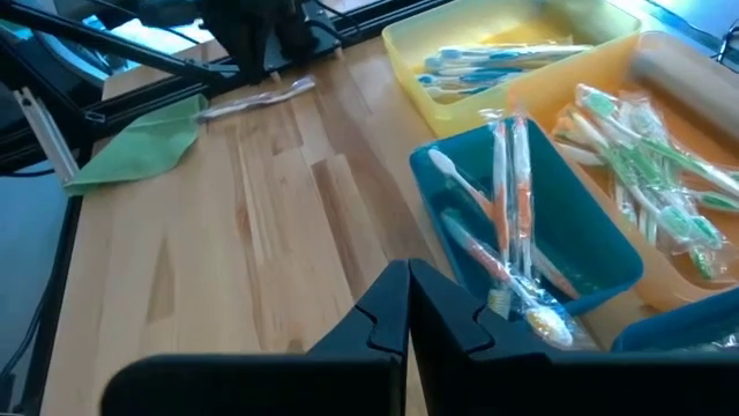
* **camera-to-surface at (x=154, y=200) distance:** 48.4 cm
* **camera-to-surface at (x=133, y=199) distance:** 49.3 cm
* **camera-to-surface at (x=452, y=304) distance:** 7.5 cm
* **camera-to-surface at (x=636, y=242) distance:** 27.4 cm
* **camera-to-surface at (x=290, y=343) distance:** 34.4 cm
* **camera-to-surface at (x=163, y=185) distance:** 49.7 cm
* **range to the surface at (x=234, y=20):** 38.6 cm
* **spatial distance the surface at (x=452, y=304) to the surface at (x=163, y=185):** 52.1 cm
